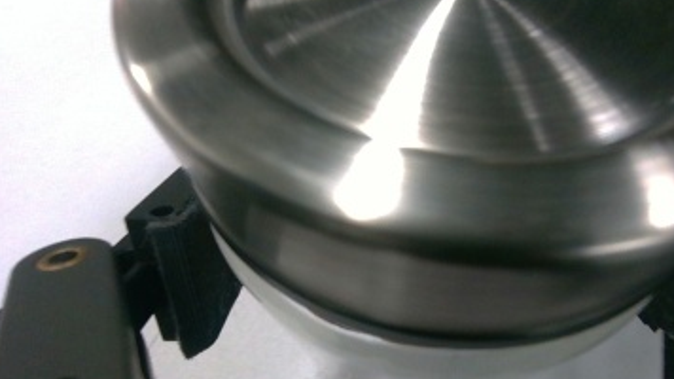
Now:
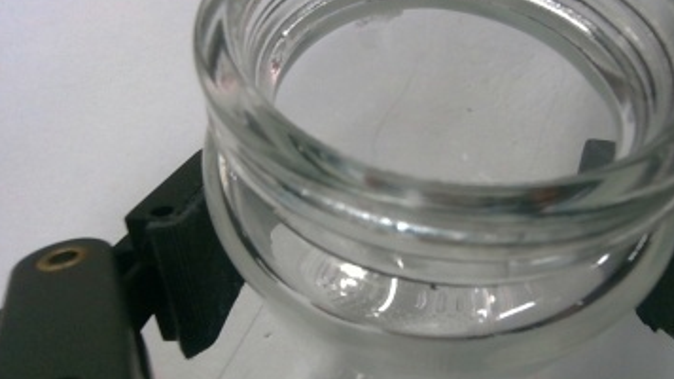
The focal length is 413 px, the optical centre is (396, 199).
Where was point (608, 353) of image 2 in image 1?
[522, 376]
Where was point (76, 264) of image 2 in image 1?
on the gripper
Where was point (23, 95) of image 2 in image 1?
out of view
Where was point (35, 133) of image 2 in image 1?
out of view
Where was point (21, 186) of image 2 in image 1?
out of view
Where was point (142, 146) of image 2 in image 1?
[37, 180]
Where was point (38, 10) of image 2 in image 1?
out of view
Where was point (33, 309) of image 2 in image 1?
on the gripper
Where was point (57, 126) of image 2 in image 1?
out of view
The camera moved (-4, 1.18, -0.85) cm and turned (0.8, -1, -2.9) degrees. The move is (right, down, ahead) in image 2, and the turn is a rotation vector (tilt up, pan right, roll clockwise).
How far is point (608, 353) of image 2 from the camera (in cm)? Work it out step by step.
Match in image 1: (522, 376)
Lens distortion: small
Without the rotation = (522, 376) rotated by (-0.8, 1, 2.9) degrees = (521, 390)
Shift in x = 521 - 608 = -87 px
Pixels from centre = 521 - 396 = 125 px
Depth = (focal length * move right - pixels from centre * move ahead) / shift = (413 * (-4) - 125 * (-0.85)) / (-87) = (-1652 - (-106.25)) / (-87) = -1545.75 / (-87) = 17.8 cm
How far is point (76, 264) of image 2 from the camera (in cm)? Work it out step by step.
Match in image 1: it moves with the camera, so can't triangulate
Estimated depth ~ 6.5 cm
